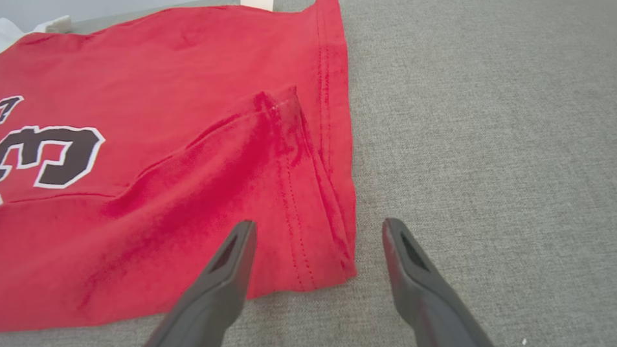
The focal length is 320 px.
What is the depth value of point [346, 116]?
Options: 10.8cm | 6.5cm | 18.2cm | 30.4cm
18.2cm

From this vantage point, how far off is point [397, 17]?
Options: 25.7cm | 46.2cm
25.7cm

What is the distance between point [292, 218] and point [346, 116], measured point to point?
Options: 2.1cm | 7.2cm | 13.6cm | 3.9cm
7.2cm

